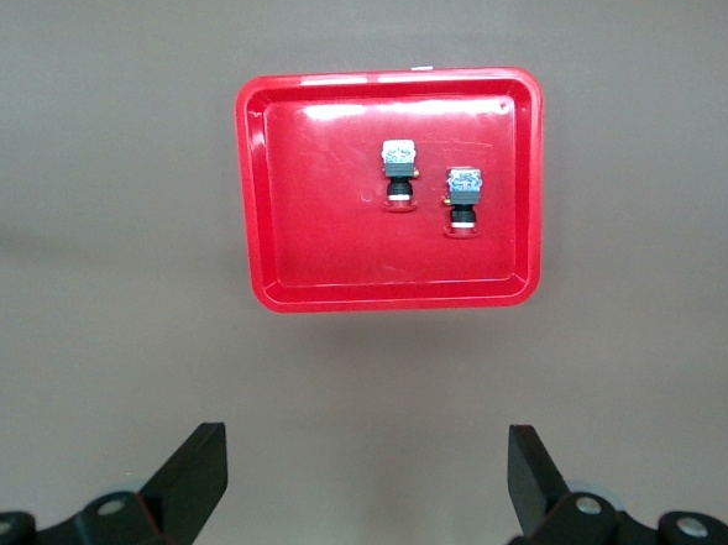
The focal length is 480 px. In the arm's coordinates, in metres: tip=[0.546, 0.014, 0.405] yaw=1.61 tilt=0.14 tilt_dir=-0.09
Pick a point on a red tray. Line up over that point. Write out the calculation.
Red tray: at (266, 199)
Going straight down, the gripper lands at: (396, 229)
Gap right in the image ~ -0.149 m
Gap up in the image ~ 0.038 m
Image right, in the arm's axes = (cos(yaw), sin(yaw)) = (cos(1.61), sin(1.61)) = (-0.039, 0.999)
Image up, in the arm's axes = (-sin(yaw), cos(yaw)) = (-0.999, -0.039)
Move = gap right * image right + gap up * image up = -0.149 * (-0.039, 0.999) + 0.038 * (-0.999, -0.039) = (-0.032, -0.150) m
Target = tip + move = (0.546, 0.014) + (-0.032, -0.150) = (0.514, -0.136) m
Length of the move = sqrt((-0.032)**2 + (-0.150)**2) = 0.153 m
Lined up before moving (within 0.02 m)? 0.153 >= 0.02, so no
